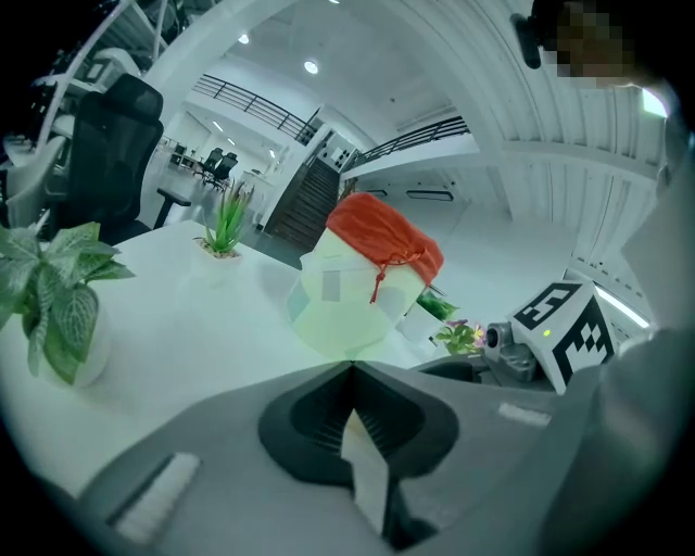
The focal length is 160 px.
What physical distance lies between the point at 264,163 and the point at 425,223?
15.407ft

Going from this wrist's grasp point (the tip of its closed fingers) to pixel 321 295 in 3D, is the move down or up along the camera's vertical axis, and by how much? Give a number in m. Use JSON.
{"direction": "up", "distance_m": 0.035}

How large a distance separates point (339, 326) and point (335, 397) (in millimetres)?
105

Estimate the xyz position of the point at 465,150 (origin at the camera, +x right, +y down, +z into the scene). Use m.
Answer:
(1.388, -1.562, 1.416)

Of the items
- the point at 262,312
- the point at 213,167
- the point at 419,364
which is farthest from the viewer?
the point at 213,167

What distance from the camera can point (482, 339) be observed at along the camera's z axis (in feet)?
0.905

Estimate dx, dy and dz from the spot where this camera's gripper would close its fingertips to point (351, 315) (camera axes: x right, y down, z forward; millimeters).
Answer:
(-6, -13, 72)

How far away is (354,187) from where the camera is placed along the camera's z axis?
4.028 meters

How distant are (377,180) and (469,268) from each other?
10.223ft

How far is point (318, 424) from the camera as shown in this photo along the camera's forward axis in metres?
0.066

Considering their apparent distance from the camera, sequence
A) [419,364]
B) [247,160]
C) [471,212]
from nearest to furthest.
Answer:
[419,364], [471,212], [247,160]

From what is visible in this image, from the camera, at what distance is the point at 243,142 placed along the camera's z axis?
3.322 metres

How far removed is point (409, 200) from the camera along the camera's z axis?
140.91 inches

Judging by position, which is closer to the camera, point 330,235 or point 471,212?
point 330,235

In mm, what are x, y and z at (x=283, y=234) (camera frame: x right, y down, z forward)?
(-1132, -792, 2651)

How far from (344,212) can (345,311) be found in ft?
0.381

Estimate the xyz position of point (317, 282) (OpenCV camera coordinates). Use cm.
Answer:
(-3.8, 0.4, 19.2)

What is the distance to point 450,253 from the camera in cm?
248.2

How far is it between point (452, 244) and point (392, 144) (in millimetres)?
2837

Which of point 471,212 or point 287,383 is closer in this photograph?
point 287,383

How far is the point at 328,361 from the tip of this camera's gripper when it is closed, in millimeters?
105

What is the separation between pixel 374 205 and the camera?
0.549 feet

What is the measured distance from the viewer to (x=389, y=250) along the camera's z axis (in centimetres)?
16.2

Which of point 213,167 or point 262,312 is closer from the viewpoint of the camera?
point 262,312

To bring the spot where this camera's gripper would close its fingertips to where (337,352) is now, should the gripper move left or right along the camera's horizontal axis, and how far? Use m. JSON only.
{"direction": "left", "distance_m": 0.024}

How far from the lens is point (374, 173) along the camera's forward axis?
10.678ft

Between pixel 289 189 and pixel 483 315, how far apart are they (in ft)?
11.005
